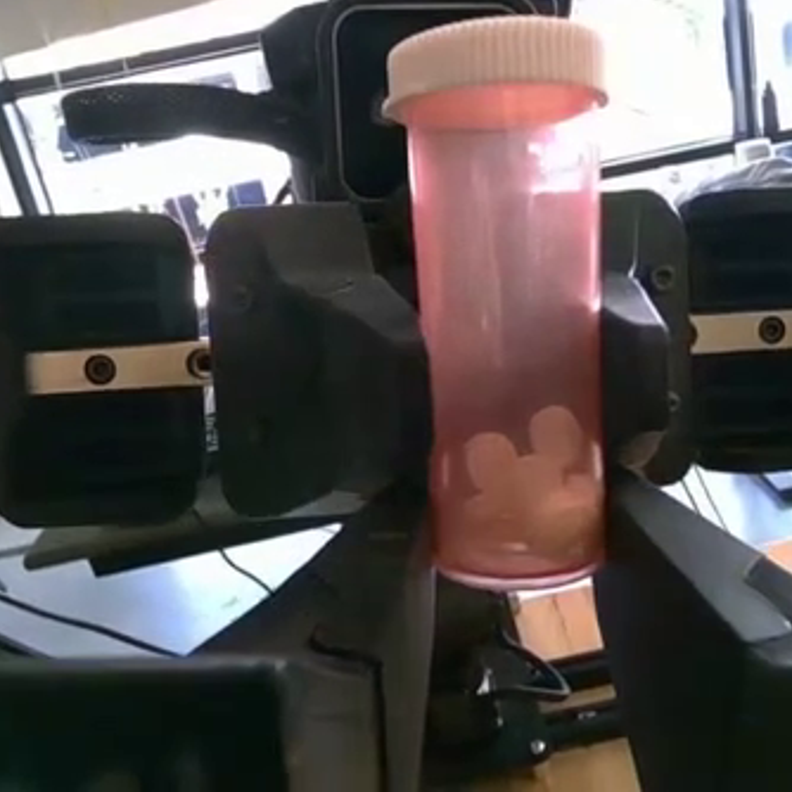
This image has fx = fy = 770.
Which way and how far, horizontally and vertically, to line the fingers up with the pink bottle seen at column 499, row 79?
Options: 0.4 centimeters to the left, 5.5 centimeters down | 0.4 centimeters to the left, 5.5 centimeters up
0.4 centimeters to the left, 5.5 centimeters up
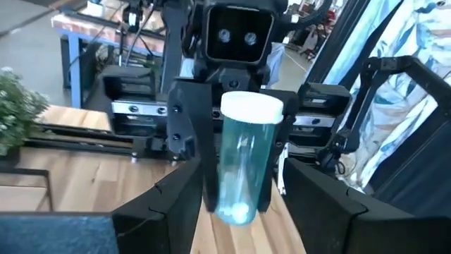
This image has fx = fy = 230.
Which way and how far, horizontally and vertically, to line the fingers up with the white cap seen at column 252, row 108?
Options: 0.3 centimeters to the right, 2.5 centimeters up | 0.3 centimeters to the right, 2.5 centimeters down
0.3 centimeters to the right, 2.5 centimeters up
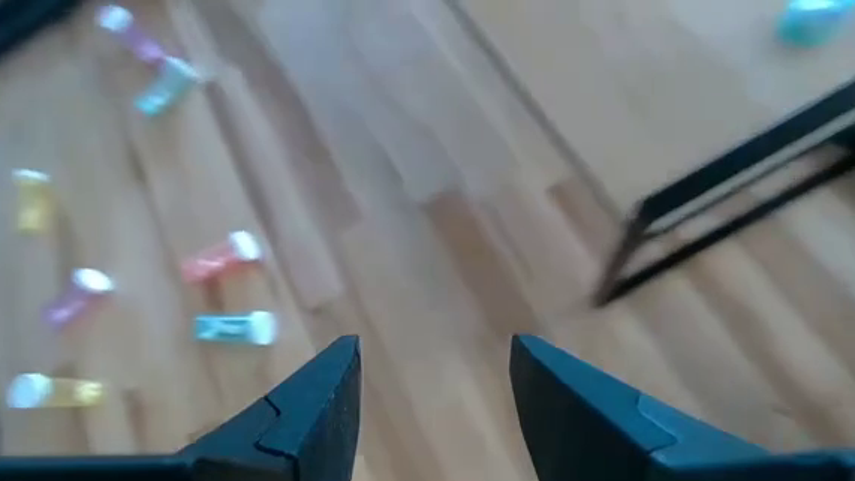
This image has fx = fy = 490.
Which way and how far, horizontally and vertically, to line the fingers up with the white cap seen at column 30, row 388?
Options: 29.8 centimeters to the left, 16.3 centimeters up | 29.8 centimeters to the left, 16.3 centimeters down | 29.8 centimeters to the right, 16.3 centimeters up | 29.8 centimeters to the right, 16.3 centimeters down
29.8 centimeters to the left, 16.3 centimeters down
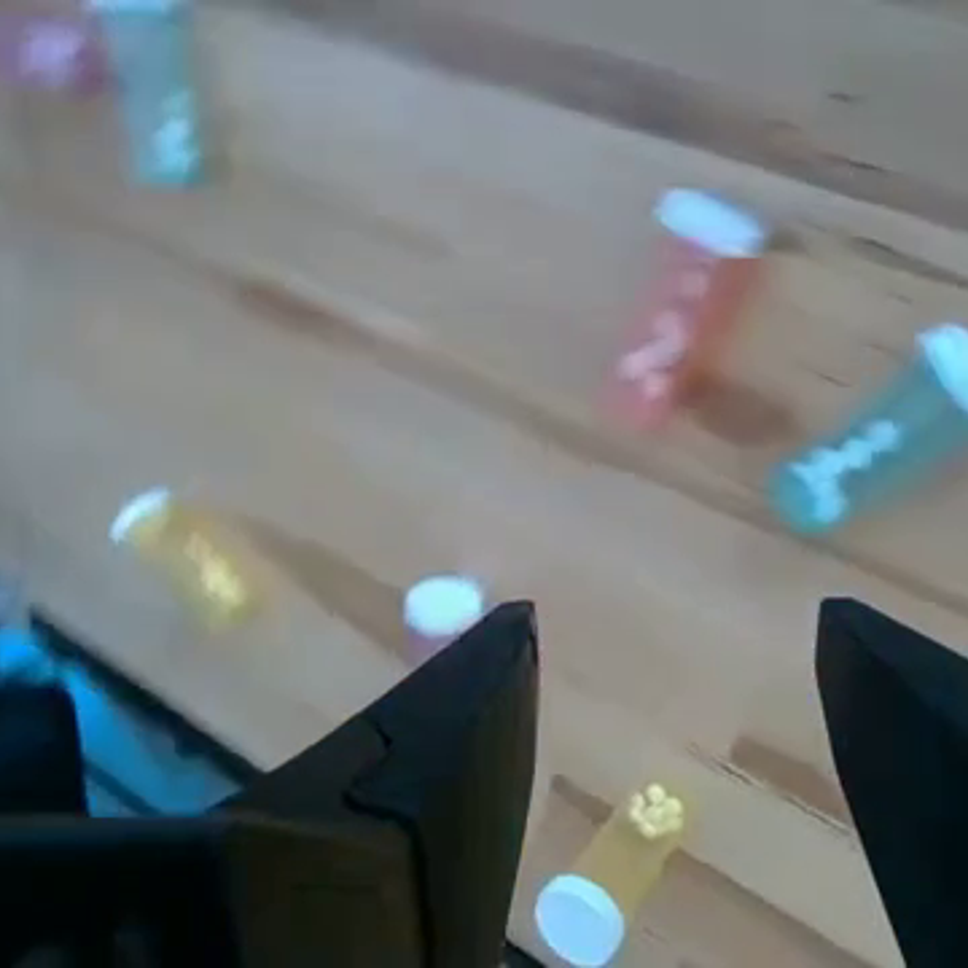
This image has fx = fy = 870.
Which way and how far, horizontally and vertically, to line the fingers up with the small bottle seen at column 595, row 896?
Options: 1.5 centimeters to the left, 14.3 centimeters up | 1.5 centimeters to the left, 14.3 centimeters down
1.5 centimeters to the left, 14.3 centimeters down
